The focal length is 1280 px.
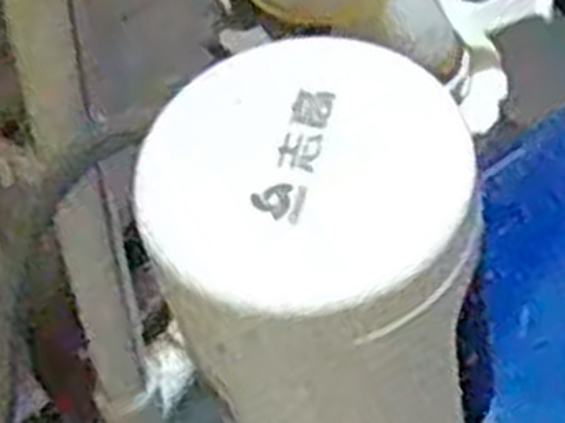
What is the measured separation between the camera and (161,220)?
0.743ft

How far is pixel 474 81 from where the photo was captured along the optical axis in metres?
0.297

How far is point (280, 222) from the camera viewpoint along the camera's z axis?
222 millimetres

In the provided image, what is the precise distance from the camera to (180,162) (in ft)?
0.764

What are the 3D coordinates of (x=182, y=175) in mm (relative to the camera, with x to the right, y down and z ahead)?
(-18, -6, 231)

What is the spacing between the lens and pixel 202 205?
0.226 metres

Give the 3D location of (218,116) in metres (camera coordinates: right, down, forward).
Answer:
(-0.012, -0.018, 0.238)

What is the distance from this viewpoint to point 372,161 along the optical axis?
22.8cm

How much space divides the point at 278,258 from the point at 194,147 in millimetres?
29

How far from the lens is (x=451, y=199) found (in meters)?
0.223

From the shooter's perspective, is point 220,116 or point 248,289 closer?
point 248,289

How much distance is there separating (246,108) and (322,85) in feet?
0.049

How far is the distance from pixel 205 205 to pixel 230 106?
2.3cm

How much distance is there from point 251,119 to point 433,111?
3.3cm

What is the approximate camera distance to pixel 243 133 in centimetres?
23.4

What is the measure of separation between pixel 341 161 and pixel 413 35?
0.060 m

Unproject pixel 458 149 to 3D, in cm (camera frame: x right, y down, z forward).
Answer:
(3.2, -1.1, 23.0)

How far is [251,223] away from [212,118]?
2.6cm

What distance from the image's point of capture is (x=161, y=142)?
23.7cm
